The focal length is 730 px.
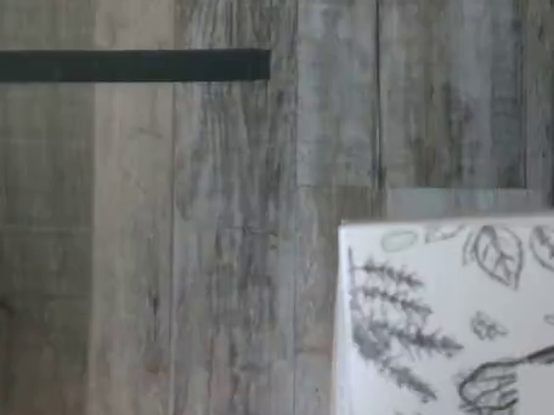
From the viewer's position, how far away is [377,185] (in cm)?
42.7

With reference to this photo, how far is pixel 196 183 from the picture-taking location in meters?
0.434

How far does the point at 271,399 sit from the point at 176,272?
9.3 cm

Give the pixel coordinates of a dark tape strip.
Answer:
(101,66)

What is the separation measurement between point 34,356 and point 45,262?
0.054 meters

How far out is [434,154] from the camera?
425mm

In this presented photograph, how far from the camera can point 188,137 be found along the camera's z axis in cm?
43.4

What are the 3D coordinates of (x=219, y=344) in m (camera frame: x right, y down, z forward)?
(-0.034, 0.080, 0.433)

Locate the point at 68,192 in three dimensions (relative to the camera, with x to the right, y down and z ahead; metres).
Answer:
(-0.121, -0.009, 0.440)

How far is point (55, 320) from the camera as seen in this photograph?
0.440 m

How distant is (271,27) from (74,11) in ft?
0.378

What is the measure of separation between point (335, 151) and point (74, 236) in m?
0.161

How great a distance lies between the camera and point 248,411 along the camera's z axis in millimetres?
432

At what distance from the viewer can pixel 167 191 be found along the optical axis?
43.5 centimetres

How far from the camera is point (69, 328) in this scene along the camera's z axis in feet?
1.440

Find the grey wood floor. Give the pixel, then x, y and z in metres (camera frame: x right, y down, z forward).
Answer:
(174, 259), at (-0.060, 0.030, 0.435)
